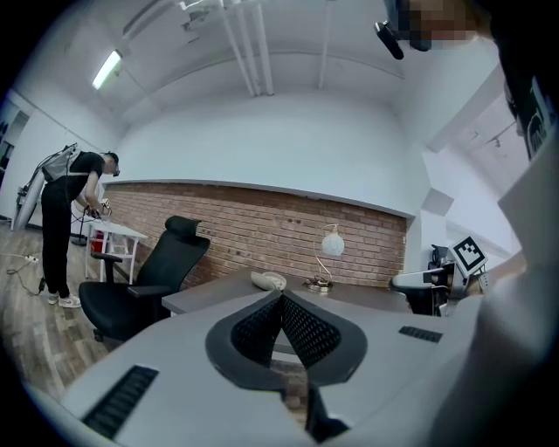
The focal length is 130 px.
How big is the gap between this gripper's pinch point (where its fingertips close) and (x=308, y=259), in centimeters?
99.8

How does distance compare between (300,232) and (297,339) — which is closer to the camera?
(297,339)

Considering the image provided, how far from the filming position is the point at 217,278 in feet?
3.541

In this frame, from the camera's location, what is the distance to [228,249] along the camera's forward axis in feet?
3.688

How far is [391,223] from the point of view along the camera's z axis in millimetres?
1035

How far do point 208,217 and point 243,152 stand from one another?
2.395 feet

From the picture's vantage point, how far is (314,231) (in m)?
1.092

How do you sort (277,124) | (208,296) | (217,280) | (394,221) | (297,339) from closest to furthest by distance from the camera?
1. (297,339)
2. (208,296)
3. (217,280)
4. (394,221)
5. (277,124)

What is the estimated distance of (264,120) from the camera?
1.234 meters

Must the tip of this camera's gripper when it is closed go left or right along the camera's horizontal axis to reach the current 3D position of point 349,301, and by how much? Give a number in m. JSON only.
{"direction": "right", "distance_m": 0.354}

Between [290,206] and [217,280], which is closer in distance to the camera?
[217,280]

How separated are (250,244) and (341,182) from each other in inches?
36.86

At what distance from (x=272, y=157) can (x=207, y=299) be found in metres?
1.147

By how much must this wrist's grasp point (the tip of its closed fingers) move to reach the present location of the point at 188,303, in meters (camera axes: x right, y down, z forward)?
(-0.278, 0.183, 0.196)

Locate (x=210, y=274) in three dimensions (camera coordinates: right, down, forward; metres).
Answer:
(-0.647, 0.474, 1.091)

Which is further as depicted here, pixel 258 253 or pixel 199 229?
pixel 199 229

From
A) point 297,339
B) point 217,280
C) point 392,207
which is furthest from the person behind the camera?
point 392,207

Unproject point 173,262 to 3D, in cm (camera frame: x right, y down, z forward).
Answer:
(-80.6, 29.5, 81.5)

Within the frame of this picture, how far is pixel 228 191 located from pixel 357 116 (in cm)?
169.2

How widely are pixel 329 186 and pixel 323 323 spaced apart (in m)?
1.088

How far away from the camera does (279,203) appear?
3.826 ft

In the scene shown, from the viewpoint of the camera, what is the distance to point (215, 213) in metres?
1.209

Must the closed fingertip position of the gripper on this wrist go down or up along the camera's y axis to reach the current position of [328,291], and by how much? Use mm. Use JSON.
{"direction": "down", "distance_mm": 353}

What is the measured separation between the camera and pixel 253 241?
1119mm

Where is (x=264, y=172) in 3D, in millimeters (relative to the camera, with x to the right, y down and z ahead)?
(-136, -445, 1094)

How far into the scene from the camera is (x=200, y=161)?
1205 mm

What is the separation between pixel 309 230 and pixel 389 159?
1.095 m
